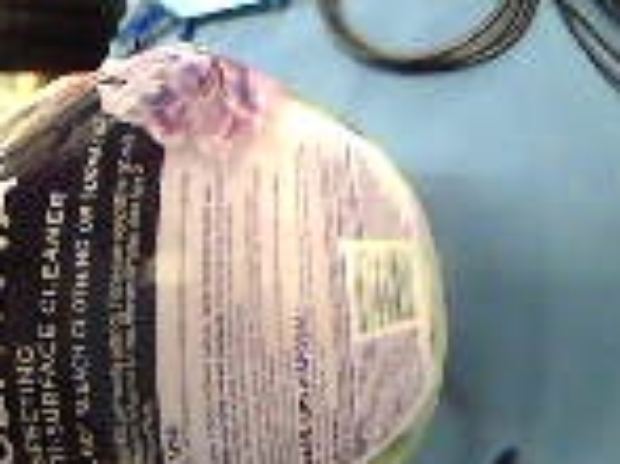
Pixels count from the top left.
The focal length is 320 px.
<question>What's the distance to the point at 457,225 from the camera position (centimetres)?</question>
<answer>Its depth is about 16.9 cm.</answer>
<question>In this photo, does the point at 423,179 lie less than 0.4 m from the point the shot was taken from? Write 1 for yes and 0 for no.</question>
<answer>1</answer>
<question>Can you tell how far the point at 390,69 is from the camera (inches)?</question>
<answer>It's 7.0 in away.</answer>
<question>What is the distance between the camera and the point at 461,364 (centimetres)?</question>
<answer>17.4 cm.</answer>
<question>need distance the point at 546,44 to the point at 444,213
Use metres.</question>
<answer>0.116 m or so.</answer>
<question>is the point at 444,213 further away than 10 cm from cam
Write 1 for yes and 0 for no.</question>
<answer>1</answer>
